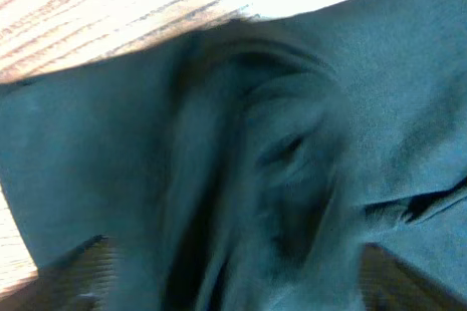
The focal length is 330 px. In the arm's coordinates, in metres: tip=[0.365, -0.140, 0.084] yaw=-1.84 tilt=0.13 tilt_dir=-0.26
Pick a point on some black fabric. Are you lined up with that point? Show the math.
Black fabric: at (264, 143)
Going straight down, the gripper lands at: (236, 154)
Offset right in the image ~ 0.014 m
Offset up in the image ~ 0.006 m
Image right, in the arm's axes = (cos(yaw), sin(yaw)) = (cos(-1.84), sin(-1.84)) = (-0.266, -0.964)
Image up, in the arm's axes = (-sin(yaw), cos(yaw)) = (0.964, -0.266)
Move = offset right * image right + offset up * image up = 0.014 * (-0.266, -0.964) + 0.006 * (0.964, -0.266) = (0.002, -0.015) m
Target = tip + move = (0.365, -0.140) + (0.002, -0.015) = (0.367, -0.155) m
Distance to move = sqrt(0.002**2 + (-0.015)**2) = 0.015 m
Lined up (within 0.02 m)? 0.015 < 0.02, so yes
